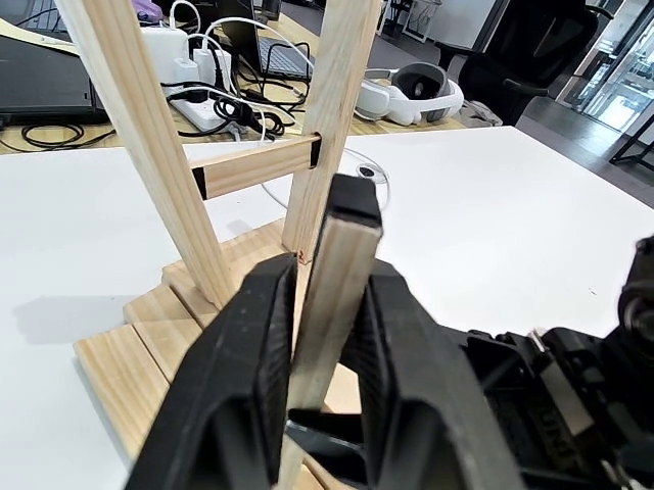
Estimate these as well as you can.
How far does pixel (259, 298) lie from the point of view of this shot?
Close to 7.3 centimetres.
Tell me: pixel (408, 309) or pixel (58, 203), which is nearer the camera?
Pixel (408, 309) is in front.
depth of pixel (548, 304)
About 40.0 centimetres.
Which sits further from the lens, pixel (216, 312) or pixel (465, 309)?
The farther one is pixel (465, 309).
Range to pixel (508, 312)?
Maybe 37.1 centimetres.
